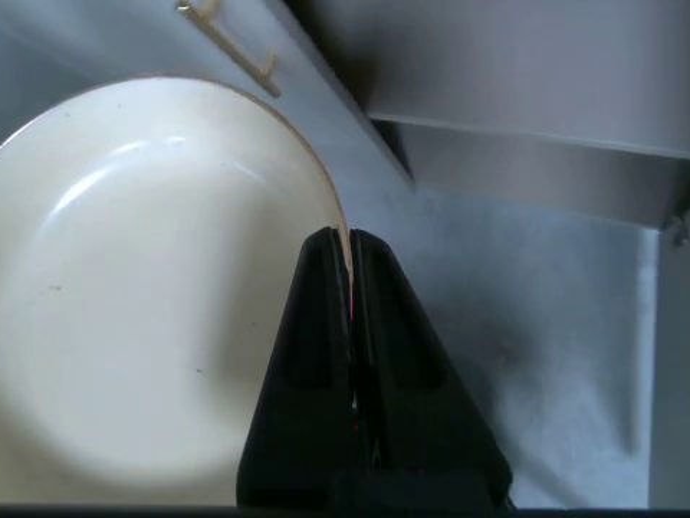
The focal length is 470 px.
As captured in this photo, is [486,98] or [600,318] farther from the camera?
[600,318]

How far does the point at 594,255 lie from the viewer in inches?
33.41

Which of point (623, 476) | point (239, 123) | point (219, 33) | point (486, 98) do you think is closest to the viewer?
point (239, 123)

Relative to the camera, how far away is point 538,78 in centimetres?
54.4

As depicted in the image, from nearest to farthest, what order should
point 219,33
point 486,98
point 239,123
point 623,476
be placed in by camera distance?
1. point 239,123
2. point 219,33
3. point 486,98
4. point 623,476

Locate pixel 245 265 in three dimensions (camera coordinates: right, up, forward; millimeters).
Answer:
(-34, -2, 160)

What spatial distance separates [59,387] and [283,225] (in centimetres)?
9.7

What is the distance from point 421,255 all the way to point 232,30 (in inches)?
26.92

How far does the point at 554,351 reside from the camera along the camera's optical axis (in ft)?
2.81

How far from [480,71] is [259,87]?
27.5cm

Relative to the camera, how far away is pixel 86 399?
0.512ft

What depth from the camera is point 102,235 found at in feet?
0.55

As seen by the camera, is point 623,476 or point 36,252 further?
point 623,476

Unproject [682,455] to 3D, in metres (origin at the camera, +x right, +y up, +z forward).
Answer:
(0.357, -0.209, 0.524)

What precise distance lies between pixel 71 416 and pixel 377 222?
2.898 ft

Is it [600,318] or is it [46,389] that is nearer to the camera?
[46,389]

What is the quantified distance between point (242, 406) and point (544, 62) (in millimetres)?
542

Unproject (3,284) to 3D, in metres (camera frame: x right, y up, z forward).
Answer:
(-0.124, -0.009, 0.162)

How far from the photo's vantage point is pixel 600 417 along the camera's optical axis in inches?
32.20

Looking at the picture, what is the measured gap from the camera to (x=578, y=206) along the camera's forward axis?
2.501 ft

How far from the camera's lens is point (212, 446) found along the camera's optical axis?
0.15 meters

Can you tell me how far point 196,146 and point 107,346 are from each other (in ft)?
0.25

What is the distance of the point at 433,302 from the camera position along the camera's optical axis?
3.118 feet
